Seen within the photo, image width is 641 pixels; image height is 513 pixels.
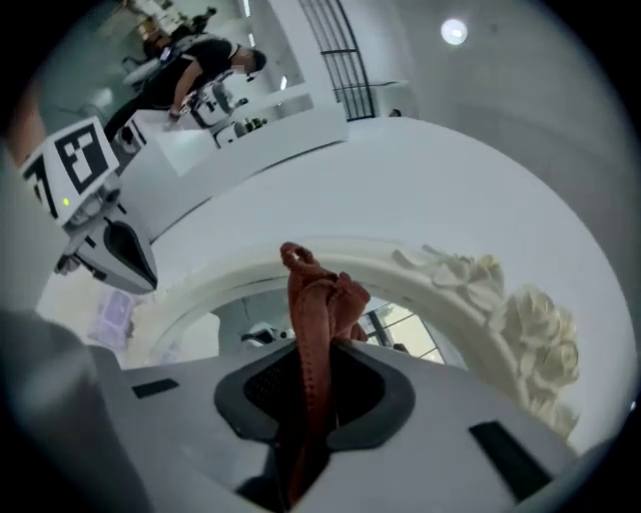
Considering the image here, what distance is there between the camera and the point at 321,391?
0.235ft

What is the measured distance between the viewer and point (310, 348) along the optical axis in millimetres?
82

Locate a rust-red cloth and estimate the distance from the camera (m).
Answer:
[318,302], 0.095 m

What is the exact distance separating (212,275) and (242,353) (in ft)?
0.593

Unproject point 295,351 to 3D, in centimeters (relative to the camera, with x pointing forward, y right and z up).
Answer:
(8.1, -1.5, -5.5)

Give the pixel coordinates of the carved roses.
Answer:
(531, 332)

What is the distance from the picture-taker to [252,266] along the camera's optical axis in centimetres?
18.8

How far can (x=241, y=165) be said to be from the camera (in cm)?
72.8

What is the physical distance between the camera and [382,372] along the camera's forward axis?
0.056 metres

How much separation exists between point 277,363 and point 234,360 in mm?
23

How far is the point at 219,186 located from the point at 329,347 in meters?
1.053

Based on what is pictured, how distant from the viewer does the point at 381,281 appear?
0.428 ft

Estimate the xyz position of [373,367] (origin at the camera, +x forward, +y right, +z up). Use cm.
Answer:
(6.1, 2.5, -5.1)

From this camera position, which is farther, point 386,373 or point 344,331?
point 344,331

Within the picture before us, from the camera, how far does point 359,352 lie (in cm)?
7.6

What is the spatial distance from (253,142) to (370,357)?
3.257ft

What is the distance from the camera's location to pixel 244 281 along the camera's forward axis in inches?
7.74

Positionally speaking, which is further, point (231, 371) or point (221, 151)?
point (221, 151)
